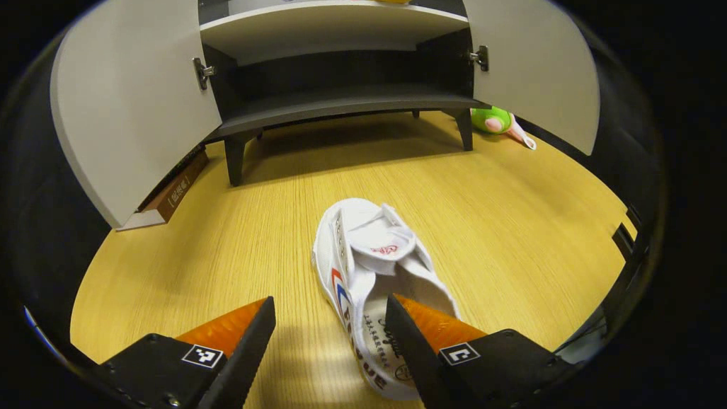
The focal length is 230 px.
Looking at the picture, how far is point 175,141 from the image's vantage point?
6.59 inches

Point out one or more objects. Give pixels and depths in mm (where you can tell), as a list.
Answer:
- table (506,223): 247 mm
- white shoe (371,287)

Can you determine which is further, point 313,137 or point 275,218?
point 313,137

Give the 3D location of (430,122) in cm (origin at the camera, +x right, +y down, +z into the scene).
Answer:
(17.9, -24.0, 54.1)

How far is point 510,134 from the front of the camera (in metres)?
0.469

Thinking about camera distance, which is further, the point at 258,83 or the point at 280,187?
the point at 258,83

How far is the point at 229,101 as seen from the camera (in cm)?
32.5

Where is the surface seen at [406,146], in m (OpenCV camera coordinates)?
(0.086, -0.126, 0.423)

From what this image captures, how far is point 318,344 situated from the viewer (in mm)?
152

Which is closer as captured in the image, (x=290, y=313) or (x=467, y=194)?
(x=290, y=313)

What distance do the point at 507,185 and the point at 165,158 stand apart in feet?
1.482

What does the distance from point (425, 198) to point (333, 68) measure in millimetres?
441

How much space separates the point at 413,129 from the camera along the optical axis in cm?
49.9

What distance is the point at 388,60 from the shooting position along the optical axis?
47.8cm

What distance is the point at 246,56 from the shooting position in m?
0.372

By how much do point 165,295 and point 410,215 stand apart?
324 millimetres

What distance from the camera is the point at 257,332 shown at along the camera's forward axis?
0.095 meters

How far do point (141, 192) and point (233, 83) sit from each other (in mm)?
379
